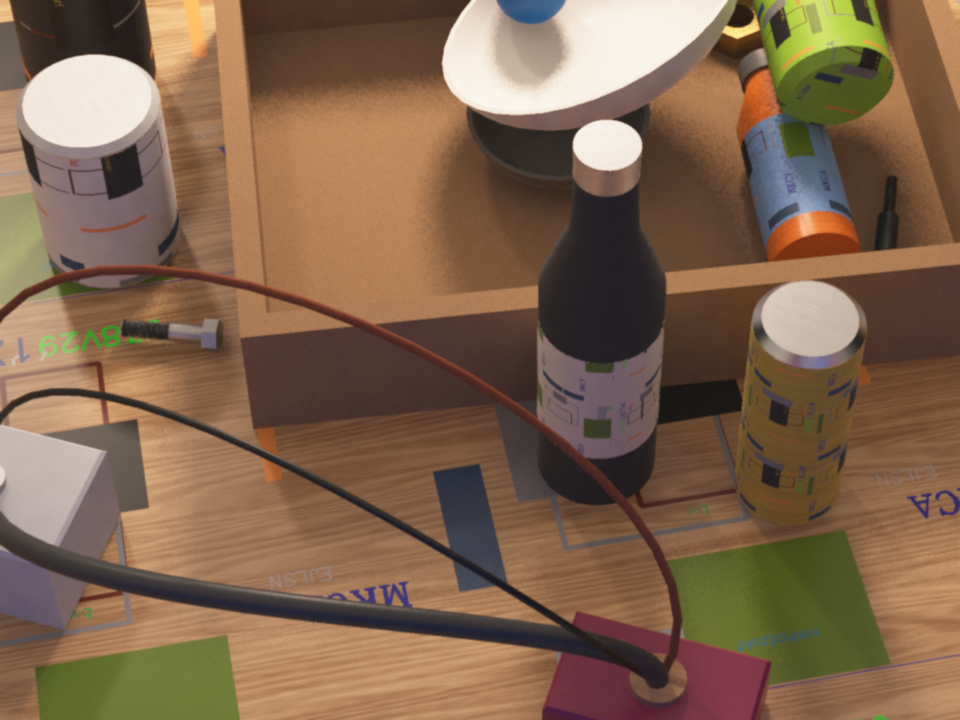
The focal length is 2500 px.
Which has the larger depth value, point (661,252) or the bottle seen at (601,326)?
(A) the bottle seen at (601,326)
(B) point (661,252)
B
So how far away from us is the bowl seen at (577,58) in this picture?
(A) 2.15 m
(B) 1.39 m
B
I'm trying to figure out if point (505,156) or the can seen at (798,401) is closer to the camera. Which?
(A) the can seen at (798,401)
(B) point (505,156)
A
Check: point (31,218) nearer than 2 m to camera?
(A) No
(B) Yes
B
